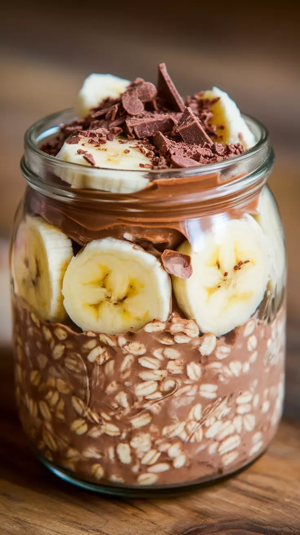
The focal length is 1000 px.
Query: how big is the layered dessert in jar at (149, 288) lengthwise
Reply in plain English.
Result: About 11.8 centimetres.
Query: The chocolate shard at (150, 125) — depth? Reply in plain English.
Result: It's roughly 28.6 centimetres from the lens.
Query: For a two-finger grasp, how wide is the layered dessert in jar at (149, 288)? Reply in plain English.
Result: Maybe 7.6 centimetres.
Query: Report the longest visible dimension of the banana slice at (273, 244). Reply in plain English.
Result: Roughly 3.8 centimetres.
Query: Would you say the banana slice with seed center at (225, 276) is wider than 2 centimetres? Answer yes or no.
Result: Yes
